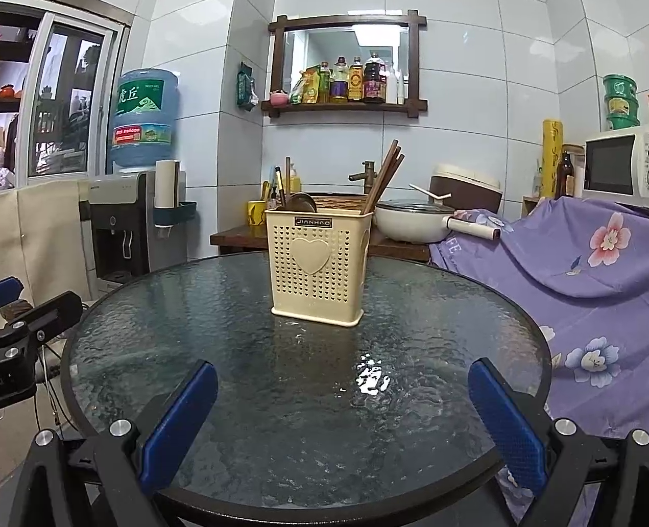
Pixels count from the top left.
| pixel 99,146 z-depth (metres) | 1.039 |
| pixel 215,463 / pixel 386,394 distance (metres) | 0.177 |
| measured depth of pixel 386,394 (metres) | 0.292 |
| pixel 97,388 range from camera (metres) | 0.257 |
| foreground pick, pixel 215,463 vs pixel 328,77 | pixel 215,463 |
